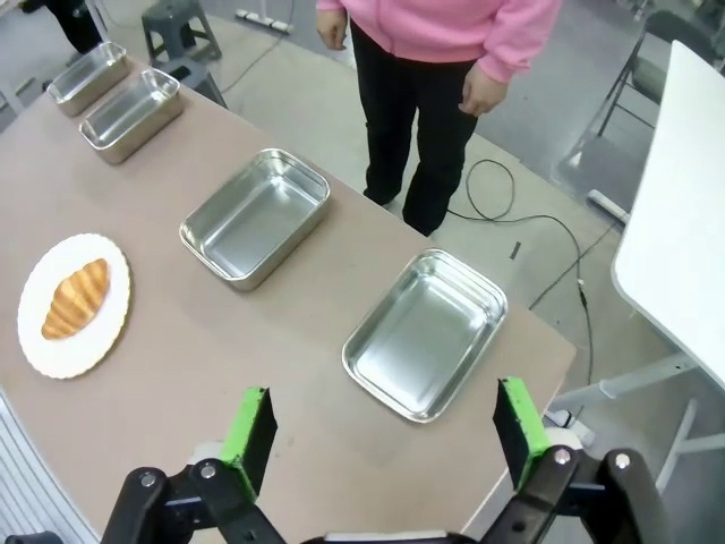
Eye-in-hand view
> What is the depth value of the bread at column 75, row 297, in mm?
I'd estimate 457 mm.
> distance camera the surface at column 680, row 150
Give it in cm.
Looks like 66.5 cm.
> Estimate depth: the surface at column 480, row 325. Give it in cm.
Roughly 49.5 cm.
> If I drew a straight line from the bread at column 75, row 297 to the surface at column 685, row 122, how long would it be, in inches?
It's about 49.7 in.
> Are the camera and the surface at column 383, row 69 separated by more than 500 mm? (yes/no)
yes
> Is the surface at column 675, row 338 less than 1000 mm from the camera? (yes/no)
yes
